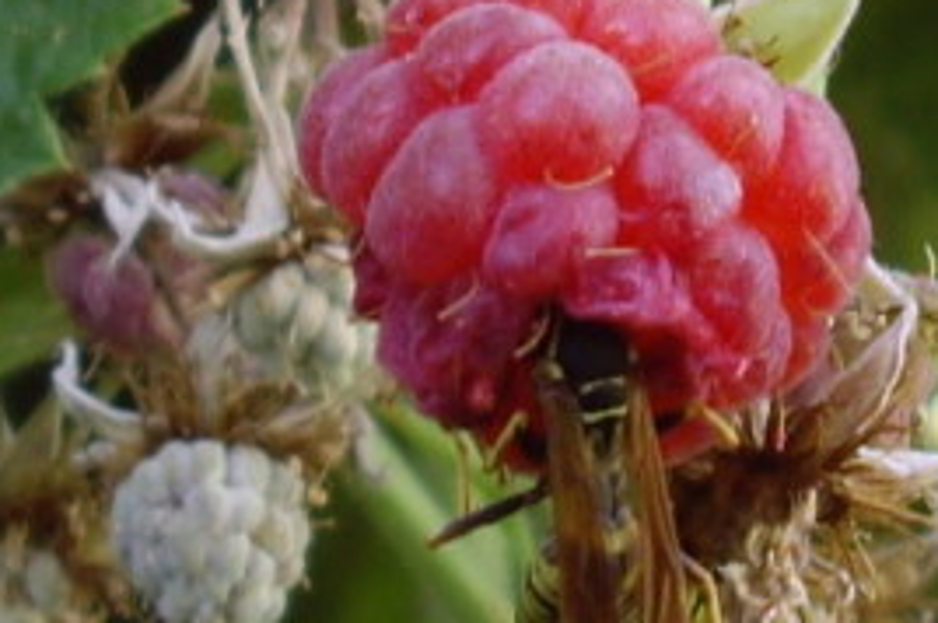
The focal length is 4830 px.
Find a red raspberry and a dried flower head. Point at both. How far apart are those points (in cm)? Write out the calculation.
Red raspberry: at (582, 190), depth: about 15.0 cm
Dried flower head: at (838, 505), depth: about 16.2 cm
Offset in the image plane: about 1.3 cm
Depth offset = 16.2 - 15.0 = 1.2 cm
Straight-line distance = sqrt(offset in the image plane^2 + depth offset^2) = sqrt(1.3^2 + 1.2^2) = 1.8 cm
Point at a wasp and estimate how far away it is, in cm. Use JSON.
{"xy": [607, 540], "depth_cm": 15.1}
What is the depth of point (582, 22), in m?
0.154
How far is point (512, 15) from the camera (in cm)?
15.3
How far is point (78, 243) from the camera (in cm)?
17.9
